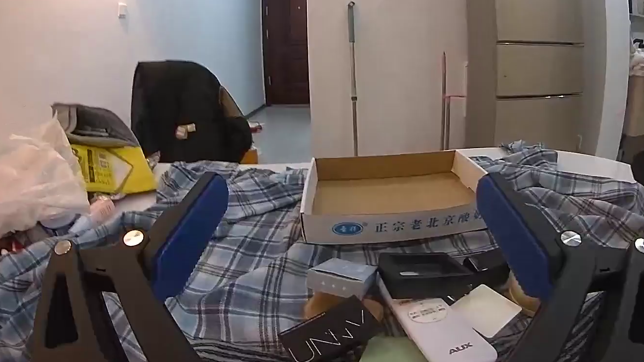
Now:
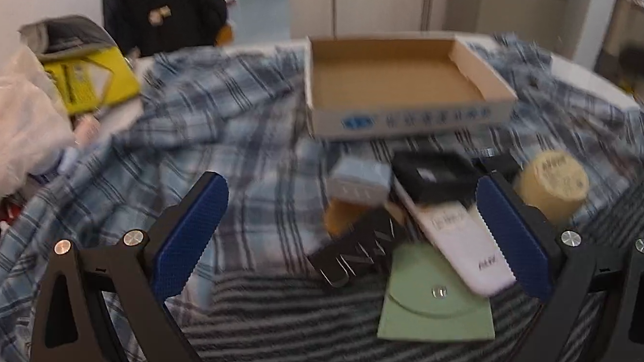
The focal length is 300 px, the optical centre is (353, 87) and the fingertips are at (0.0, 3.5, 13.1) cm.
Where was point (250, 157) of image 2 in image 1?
[247, 255]
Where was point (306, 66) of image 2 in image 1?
[307, 179]
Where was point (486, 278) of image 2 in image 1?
out of view
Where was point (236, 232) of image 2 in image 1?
[220, 311]
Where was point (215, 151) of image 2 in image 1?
[216, 247]
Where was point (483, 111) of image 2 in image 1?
[476, 213]
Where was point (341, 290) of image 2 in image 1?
out of view
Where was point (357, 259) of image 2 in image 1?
[326, 342]
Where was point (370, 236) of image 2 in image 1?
[341, 324]
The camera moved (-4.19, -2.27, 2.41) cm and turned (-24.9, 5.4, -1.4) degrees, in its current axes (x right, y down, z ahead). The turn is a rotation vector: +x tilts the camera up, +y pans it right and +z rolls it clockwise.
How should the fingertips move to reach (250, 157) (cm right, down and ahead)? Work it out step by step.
Same point in image 1: (247, 255)
Lens distortion: too large to triangulate
Depth by eye ≈ 29.6 cm
Right of the camera ≈ -10.8 cm
Down from the camera ≈ 7.4 cm
Offset = (right, down, depth) − fingertips = (-10.8, 7.4, 29.6) − (0.0, 3.5, 13.1) = (-10.8, 3.9, 16.5) cm
Between the fingers? no
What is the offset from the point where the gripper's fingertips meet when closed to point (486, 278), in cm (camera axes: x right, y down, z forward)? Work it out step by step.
Same point in image 1: out of view, so can't triangulate
Depth by eye ≈ 15.0 cm
Right of the camera ≈ 8.6 cm
Down from the camera ≈ 12.3 cm
Offset = (right, down, depth) − fingertips = (8.6, 12.3, 15.0) − (0.0, 3.5, 13.1) = (8.6, 8.8, 1.9) cm
Between the fingers? no
